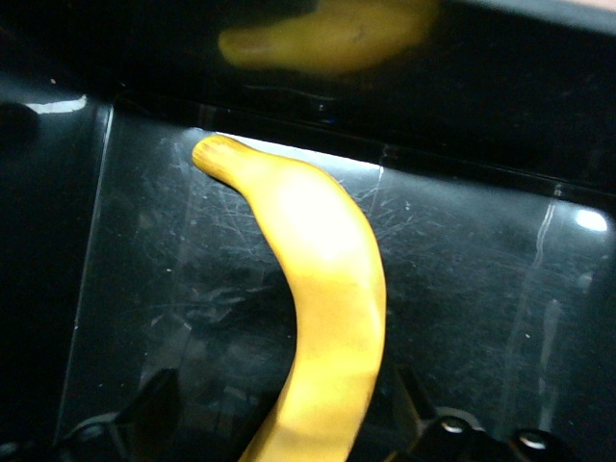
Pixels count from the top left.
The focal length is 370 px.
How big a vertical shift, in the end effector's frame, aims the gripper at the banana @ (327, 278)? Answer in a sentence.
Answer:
The banana @ (327, 278) is 1.9 in up.
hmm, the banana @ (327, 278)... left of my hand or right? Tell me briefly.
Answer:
Right, that's it.
